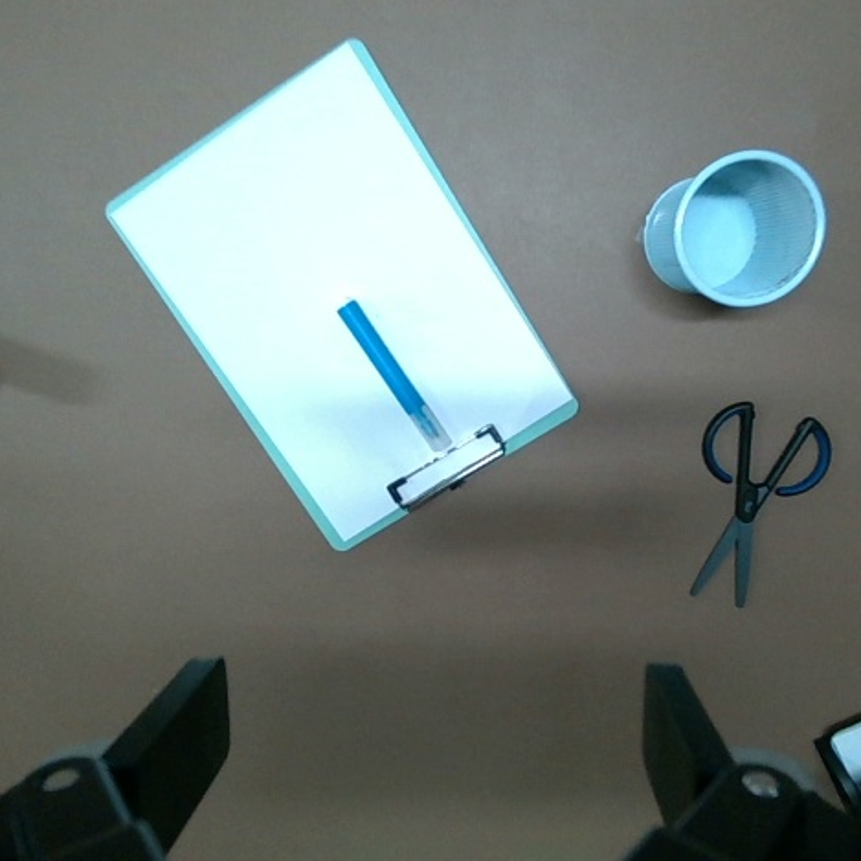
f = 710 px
Does the width of the clipboard at (311, 208) exceed 40 centimeters? Return a boolean. Answer: False
To move the clipboard at (311, 208) onto the spot where the blue marker at (351, 314) is, which way and how far in camera left/right, up/down and forward/back? No need to be exact. Answer: Right: 3 centimeters, down: 8 centimeters, forward: 0 centimeters.
